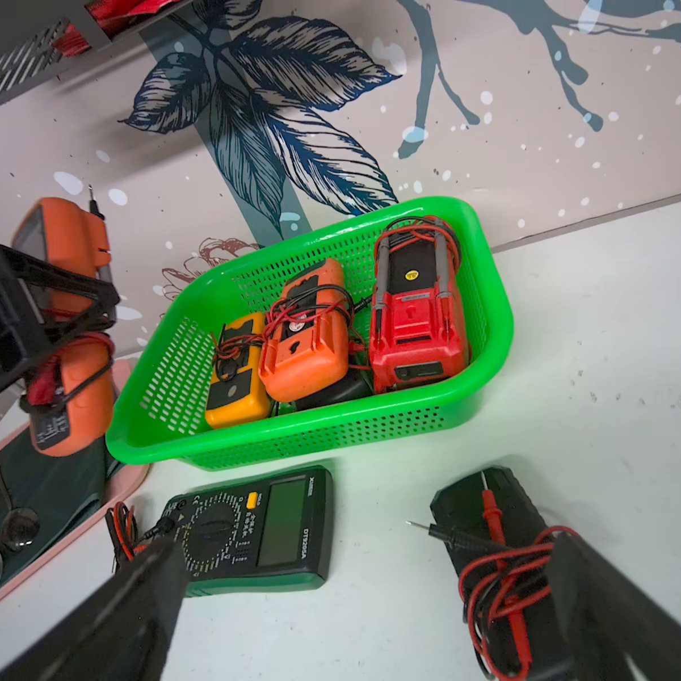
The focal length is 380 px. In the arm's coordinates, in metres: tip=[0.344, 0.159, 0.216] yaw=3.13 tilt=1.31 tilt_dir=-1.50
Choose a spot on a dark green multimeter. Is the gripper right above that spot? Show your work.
Dark green multimeter: at (253, 530)
Going straight down, the gripper lands: below the picture
Offset right in the picture ≈ -0.156 m
Offset up in the picture ≈ 0.096 m
Picture right, in the arm's axes = (cos(yaw), sin(yaw)) = (cos(3.13), sin(3.13)) = (-1.000, 0.012)
Picture up, in the arm's axes = (-sin(yaw), cos(yaw)) = (-0.012, -1.000)
Move = offset right × picture right + offset up × picture up = -0.156 × (-1.000, 0.012) + 0.096 × (-0.012, -1.000) = (0.155, -0.098) m
Target = tip + move = (0.344, 0.159) + (0.155, -0.098) = (0.499, 0.061) m
Distance to move = √(0.155² + (-0.098)²) = 0.183 m
Lined up (within 0.02 m)? 0.183 ≥ 0.02, so no
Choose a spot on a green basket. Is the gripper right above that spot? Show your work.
Green basket: at (159, 429)
Going straight down, the gripper lands: below the picture
Offset right in the picture ≈ -0.274 m
Offset up in the picture ≈ 0.195 m
Picture right, in the arm's axes = (cos(yaw), sin(yaw)) = (cos(3.13), sin(3.13)) = (-1.000, 0.012)
Picture up, in the arm's axes = (-sin(yaw), cos(yaw)) = (-0.012, -1.000)
Move = offset right × picture right + offset up × picture up = -0.274 × (-1.000, 0.012) + 0.195 × (-0.012, -1.000) = (0.272, -0.198) m
Target = tip + move = (0.344, 0.159) + (0.272, -0.198) = (0.616, -0.039) m
Distance to move = √(0.272² + (-0.198)²) = 0.336 m
Lined up (within 0.02 m)? 0.336 ≥ 0.02, so no
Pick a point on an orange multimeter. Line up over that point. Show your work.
Orange multimeter: at (306, 348)
Going straight down, the gripper lands: below the picture
Offset right in the picture ≈ -0.090 m
Offset up in the picture ≈ 0.207 m
Picture right, in the arm's axes = (cos(yaw), sin(yaw)) = (cos(3.13), sin(3.13)) = (-1.000, 0.012)
Picture up, in the arm's axes = (-sin(yaw), cos(yaw)) = (-0.012, -1.000)
Move = offset right × picture right + offset up × picture up = -0.090 × (-1.000, 0.012) + 0.207 × (-0.012, -1.000) = (0.088, -0.208) m
Target = tip + move = (0.344, 0.159) + (0.088, -0.208) = (0.432, -0.049) m
Distance to move = √(0.088² + (-0.208)²) = 0.226 m
Already lined up (within 0.02 m)? 0.226 ≥ 0.02, so no
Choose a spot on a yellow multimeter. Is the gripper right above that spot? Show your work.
Yellow multimeter: at (238, 403)
Going straight down, the gripper lands: below the picture
Offset right in the picture ≈ -0.195 m
Offset up in the picture ≈ 0.218 m
Picture right, in the arm's axes = (cos(yaw), sin(yaw)) = (cos(3.13), sin(3.13)) = (-1.000, 0.012)
Picture up, in the arm's axes = (-sin(yaw), cos(yaw)) = (-0.012, -1.000)
Move = offset right × picture right + offset up × picture up = -0.195 × (-1.000, 0.012) + 0.218 × (-0.012, -1.000) = (0.192, -0.220) m
Target = tip + move = (0.344, 0.159) + (0.192, -0.220) = (0.536, -0.061) m
Distance to move = √(0.192² + (-0.220)²) = 0.292 m
Lined up (within 0.02 m)? 0.292 ≥ 0.02, so no
